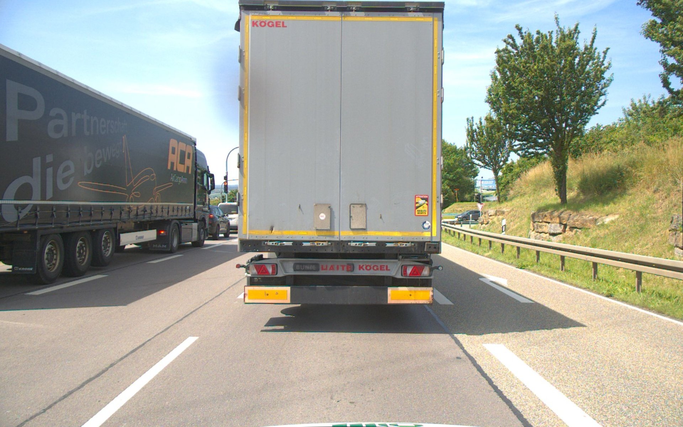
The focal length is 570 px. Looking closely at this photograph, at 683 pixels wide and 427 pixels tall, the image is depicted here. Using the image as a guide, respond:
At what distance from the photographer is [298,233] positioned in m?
7.03

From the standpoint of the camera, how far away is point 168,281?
1213 centimetres

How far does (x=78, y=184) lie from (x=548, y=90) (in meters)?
17.4

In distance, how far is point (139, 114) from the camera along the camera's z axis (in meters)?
15.7

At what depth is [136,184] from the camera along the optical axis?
15.4 meters

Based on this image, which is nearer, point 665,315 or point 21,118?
point 665,315

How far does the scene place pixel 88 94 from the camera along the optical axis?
12.5 m

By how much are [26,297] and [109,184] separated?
4540 mm

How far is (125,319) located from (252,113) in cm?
330

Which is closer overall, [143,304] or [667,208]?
[143,304]

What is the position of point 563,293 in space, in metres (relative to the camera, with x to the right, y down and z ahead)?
(4.25, 1.56, 11.26)

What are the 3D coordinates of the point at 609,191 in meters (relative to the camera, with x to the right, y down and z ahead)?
(10.46, -0.72, 22.86)

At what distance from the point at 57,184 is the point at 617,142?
1008 inches

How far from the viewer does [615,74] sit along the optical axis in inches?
858

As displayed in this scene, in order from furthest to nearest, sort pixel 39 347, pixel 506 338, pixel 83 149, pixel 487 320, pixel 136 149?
pixel 136 149 > pixel 83 149 > pixel 487 320 > pixel 506 338 > pixel 39 347

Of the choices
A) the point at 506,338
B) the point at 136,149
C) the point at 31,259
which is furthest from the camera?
the point at 136,149

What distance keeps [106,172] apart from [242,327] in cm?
776

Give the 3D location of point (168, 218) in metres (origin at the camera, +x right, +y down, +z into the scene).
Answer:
(-5.71, 0.26, 18.32)

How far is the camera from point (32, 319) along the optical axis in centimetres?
791

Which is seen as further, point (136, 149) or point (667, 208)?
point (667, 208)

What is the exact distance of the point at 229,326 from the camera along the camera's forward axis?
7539 millimetres

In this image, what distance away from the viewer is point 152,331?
7159 millimetres

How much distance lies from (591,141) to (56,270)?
27172mm
